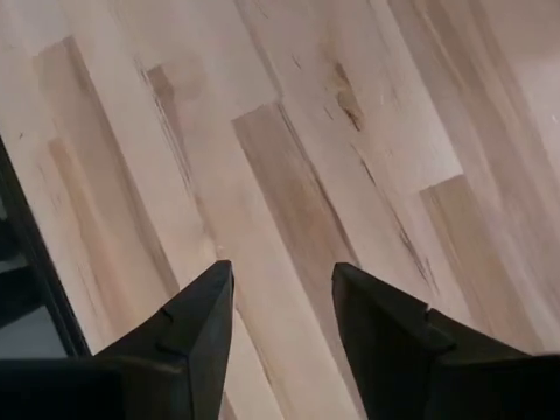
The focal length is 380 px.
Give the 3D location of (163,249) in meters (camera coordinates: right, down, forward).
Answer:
(-0.091, 0.031, 0.289)

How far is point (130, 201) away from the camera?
290mm

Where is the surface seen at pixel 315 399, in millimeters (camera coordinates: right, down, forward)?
(26, 141, 282)

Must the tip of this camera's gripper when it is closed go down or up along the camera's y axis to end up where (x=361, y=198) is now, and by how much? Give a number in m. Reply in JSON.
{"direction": "up", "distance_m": 0.027}

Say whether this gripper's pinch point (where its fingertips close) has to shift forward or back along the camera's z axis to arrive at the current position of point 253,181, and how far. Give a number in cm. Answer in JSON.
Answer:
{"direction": "forward", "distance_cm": 17.0}

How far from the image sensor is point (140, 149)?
287mm

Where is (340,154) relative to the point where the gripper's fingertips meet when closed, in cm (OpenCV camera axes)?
(4.0, -5.8, 16.3)

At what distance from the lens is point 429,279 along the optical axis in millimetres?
270

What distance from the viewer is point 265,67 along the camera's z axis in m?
0.275

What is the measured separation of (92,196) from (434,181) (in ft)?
0.845

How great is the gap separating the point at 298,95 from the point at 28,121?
0.222 m

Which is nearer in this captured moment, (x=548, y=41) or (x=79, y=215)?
(x=548, y=41)

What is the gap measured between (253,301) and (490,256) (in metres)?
0.167

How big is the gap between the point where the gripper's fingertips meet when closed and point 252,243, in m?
0.174

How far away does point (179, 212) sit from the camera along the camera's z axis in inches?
11.26

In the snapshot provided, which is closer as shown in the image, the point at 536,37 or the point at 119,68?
the point at 536,37

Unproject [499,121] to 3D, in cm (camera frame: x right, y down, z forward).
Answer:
(14.5, -5.8, 26.1)

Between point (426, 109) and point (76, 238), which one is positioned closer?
point (426, 109)

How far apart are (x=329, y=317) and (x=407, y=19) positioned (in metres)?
0.215

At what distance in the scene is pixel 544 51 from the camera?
0.841 ft

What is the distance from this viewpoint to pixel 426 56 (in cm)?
26.4

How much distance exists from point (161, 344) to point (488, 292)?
264 millimetres

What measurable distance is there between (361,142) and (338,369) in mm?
165

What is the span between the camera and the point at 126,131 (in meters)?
0.287

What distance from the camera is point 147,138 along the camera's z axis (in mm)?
286
